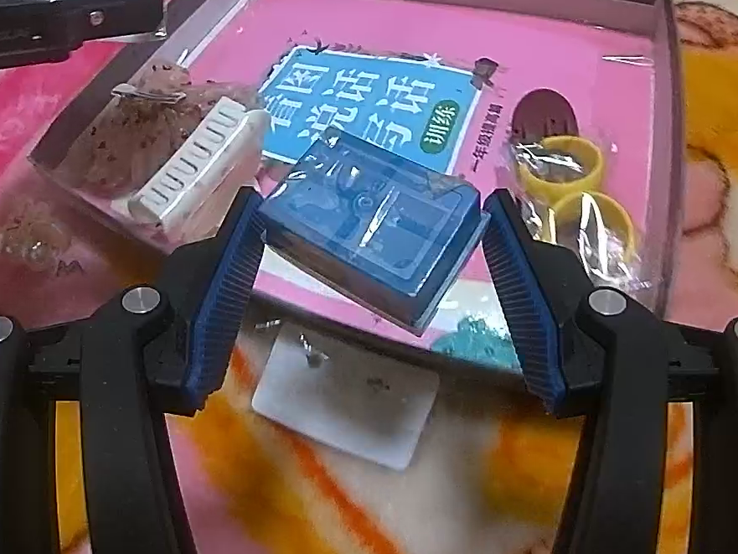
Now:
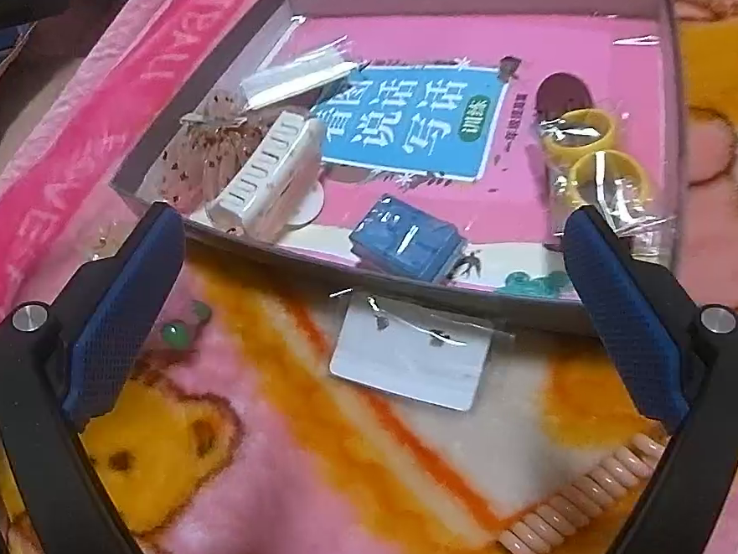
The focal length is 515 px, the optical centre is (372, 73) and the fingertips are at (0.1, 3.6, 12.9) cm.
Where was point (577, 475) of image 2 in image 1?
[518, 551]
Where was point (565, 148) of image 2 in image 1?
[544, 183]
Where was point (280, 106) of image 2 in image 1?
[223, 85]
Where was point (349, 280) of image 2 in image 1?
[279, 309]
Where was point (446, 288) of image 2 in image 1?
[390, 340]
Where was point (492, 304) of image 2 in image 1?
[440, 356]
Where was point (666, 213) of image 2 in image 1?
[651, 270]
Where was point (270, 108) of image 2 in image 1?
[213, 86]
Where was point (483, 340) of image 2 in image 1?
[428, 394]
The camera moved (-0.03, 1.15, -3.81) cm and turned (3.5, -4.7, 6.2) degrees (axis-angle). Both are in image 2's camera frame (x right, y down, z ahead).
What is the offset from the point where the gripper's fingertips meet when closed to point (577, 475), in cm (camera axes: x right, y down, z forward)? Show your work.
In image 1: (518, 551)
Lens distortion: too large to triangulate
Depth ≈ 13.4 cm
Right of the camera ≈ 7.5 cm
Down from the camera ≈ 14.7 cm
Offset = (right, down, depth) − fingertips = (7.5, 14.7, 13.4) − (0.1, 3.6, 12.9) = (7.4, 11.1, 0.5) cm
Between the fingers? no
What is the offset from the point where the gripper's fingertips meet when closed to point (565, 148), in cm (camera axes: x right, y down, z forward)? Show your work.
In image 1: (544, 183)
Lens distortion: small
Corrected for the turn = (544, 183) rotated by (-3.5, 4.7, -6.2) degrees = (609, 198)
Parallax in y = 198 − 148 = 50 px
Pixels from centre = 198 − 73 = 125 px
Depth = (focal length × move down − pixels from centre × move ahead) ÷ parallax = (515 × 1.15 − 125 × (-3.81)) ÷ 50 = (592.25 − (-476.25)) ÷ 50 = 1068.5 ÷ 50 = 21.4 cm
Right of the camera ≈ 8.5 cm
Down from the camera ≈ 3.3 cm
Offset = (right, down, depth) − fingertips = (8.5, 3.3, 21.4) − (0.1, 3.6, 12.9) = (8.4, -0.3, 8.5) cm
Between the fingers? no
